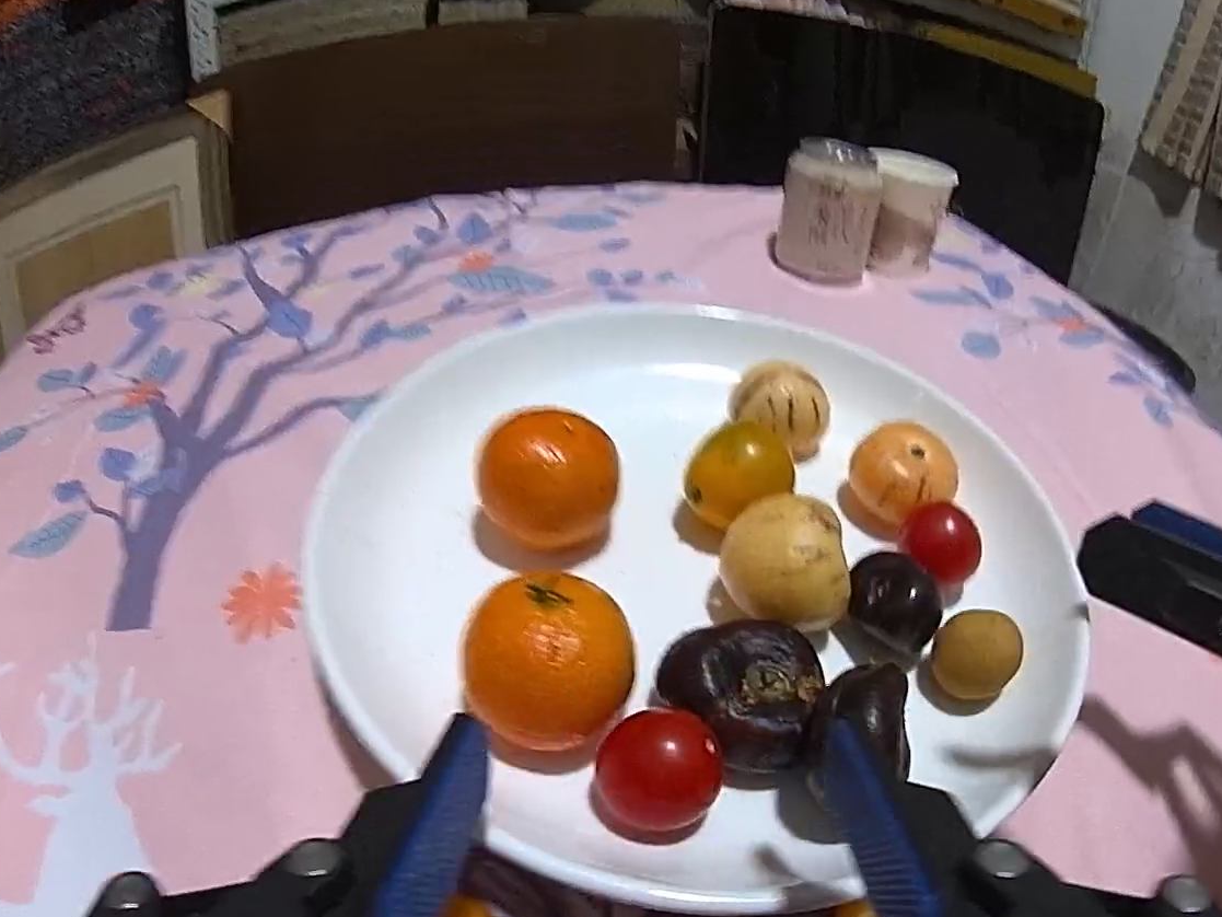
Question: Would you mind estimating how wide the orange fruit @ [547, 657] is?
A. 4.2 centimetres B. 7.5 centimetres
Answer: A

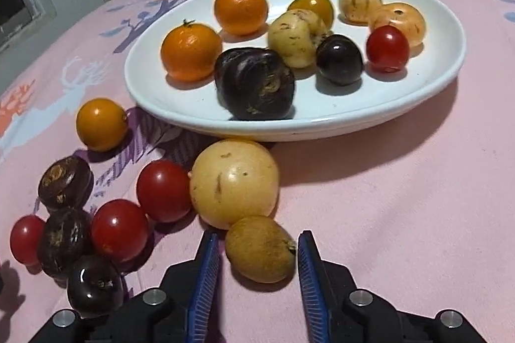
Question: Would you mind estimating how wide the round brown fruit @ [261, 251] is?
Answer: 2.7 centimetres

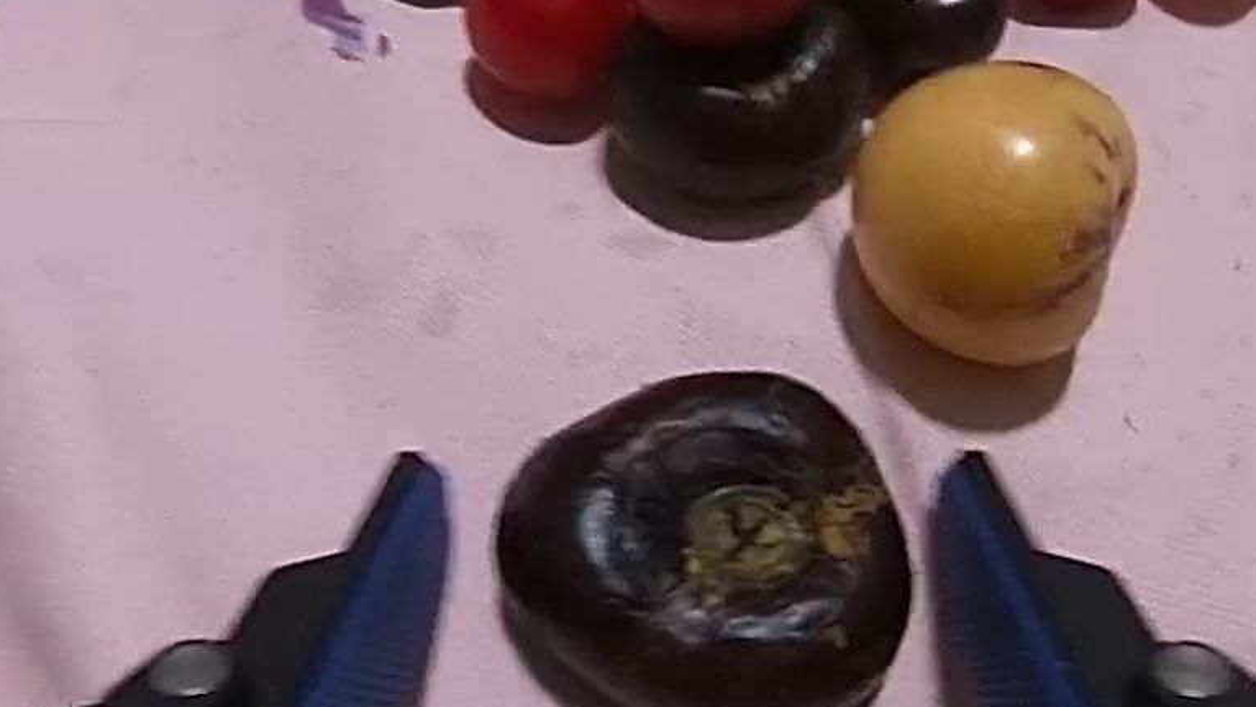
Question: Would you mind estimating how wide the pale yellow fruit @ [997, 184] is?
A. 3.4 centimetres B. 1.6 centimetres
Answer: A

